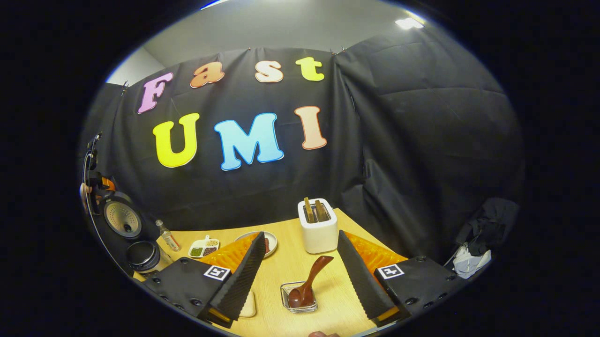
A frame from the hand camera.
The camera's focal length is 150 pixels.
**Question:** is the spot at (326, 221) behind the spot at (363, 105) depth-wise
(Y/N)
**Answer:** N

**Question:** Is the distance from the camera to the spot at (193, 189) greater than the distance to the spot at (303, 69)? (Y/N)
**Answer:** N

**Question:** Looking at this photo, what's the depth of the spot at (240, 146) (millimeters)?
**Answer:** roughly 765mm

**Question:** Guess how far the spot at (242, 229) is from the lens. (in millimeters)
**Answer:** roughly 702mm

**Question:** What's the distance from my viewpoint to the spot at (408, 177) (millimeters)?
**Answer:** roughly 717mm

